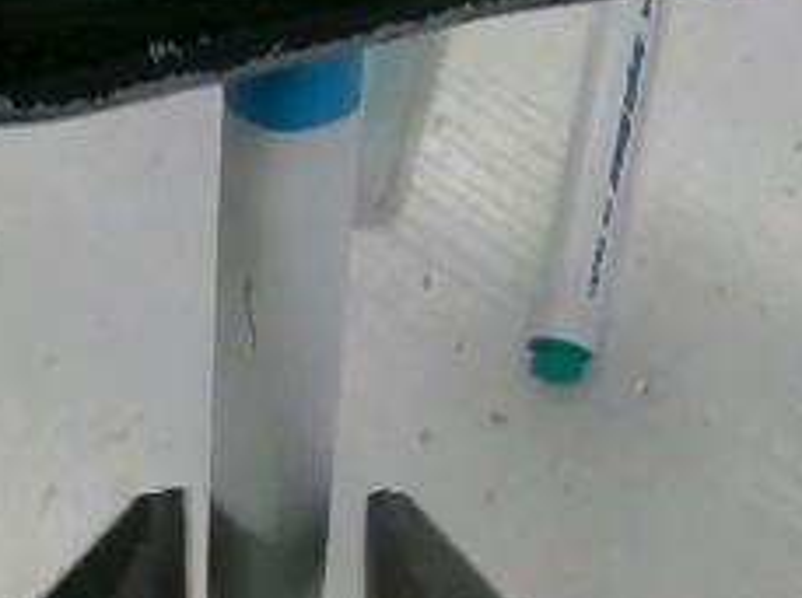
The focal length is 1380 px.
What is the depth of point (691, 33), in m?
0.285
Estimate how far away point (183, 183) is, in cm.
31.8
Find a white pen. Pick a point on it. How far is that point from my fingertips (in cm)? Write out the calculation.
Where the fingertips would meet: pixel (270, 474), depth ≈ 14.9 cm
White pen: pixel (292, 120), depth ≈ 11.6 cm
Ahead = object depth - fingertip depth = 11.6 - 14.9 = -3.3 cm
Right of the fingertips ≈ 0.2 cm
Down from the fingertips ≈ -3.4 cm
Distance = √(ahead² + right² + down²) = √((-3.3)² + 0.2² + (-3.4)²) = 4.7 cm
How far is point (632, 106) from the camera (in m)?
0.280
